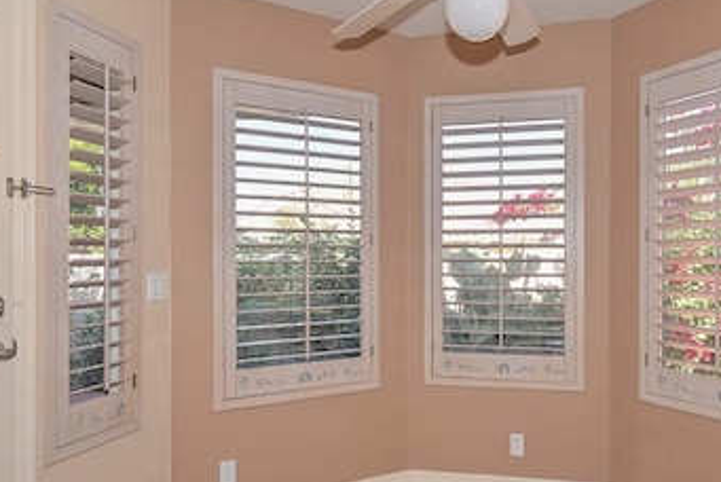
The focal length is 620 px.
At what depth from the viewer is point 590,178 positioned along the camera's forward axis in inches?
129

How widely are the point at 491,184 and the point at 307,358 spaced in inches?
54.6

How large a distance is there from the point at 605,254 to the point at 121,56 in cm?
253

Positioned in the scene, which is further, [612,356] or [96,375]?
[612,356]

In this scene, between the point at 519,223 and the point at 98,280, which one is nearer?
the point at 98,280

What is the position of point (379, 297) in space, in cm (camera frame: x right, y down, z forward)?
(12, 32, 351)

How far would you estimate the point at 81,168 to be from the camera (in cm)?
256

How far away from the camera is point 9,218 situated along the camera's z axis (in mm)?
2256

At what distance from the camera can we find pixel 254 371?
318 centimetres

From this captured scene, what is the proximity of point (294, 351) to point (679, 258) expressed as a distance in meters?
1.99

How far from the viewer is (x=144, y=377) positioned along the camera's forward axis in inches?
114

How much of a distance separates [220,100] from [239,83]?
133mm

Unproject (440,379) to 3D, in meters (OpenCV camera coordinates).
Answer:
(0.48, 0.81, 3.54)

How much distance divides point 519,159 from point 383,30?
3.40 feet

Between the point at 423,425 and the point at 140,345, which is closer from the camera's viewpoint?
the point at 140,345

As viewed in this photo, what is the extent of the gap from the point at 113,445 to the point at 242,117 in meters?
1.62

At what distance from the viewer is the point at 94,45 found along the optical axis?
2.61m

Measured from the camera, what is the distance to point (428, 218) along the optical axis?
357 centimetres

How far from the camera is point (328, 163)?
3.37 metres

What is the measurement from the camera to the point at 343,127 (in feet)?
11.3

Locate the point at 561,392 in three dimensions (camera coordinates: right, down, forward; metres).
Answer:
(1.12, 0.84, 3.32)
